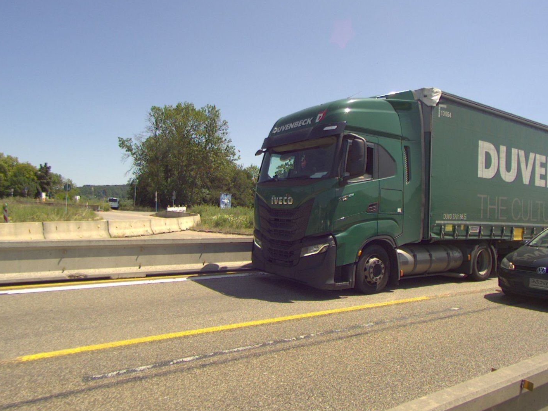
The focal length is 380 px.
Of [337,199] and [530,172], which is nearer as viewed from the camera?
[337,199]

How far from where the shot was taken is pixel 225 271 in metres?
8.85

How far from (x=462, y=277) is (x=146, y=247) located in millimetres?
7425

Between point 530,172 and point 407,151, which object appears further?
point 530,172

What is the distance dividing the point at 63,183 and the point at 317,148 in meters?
25.4

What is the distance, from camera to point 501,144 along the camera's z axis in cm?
1010

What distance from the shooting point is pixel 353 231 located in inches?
281

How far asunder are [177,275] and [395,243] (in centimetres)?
472

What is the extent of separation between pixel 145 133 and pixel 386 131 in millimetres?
62503

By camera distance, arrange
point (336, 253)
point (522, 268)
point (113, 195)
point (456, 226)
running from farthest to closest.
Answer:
point (113, 195)
point (456, 226)
point (522, 268)
point (336, 253)

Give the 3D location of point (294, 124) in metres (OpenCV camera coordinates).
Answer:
(0.46, -1.75, 8.70)

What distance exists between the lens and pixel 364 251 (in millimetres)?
7277

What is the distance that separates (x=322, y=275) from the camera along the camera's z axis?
7417mm

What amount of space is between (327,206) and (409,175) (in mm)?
1910

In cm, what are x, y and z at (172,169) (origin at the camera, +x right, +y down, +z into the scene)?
(-1778, -607, 6516)

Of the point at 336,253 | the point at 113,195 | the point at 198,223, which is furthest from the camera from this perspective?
the point at 113,195

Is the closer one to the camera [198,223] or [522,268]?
[522,268]

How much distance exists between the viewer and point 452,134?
8.85m

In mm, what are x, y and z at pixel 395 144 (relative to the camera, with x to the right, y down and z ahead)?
(2361, -1156, 7764)

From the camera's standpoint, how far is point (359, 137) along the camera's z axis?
7.23 meters

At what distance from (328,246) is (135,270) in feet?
13.2

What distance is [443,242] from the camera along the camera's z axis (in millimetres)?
9306

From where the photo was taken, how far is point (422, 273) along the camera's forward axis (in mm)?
8689
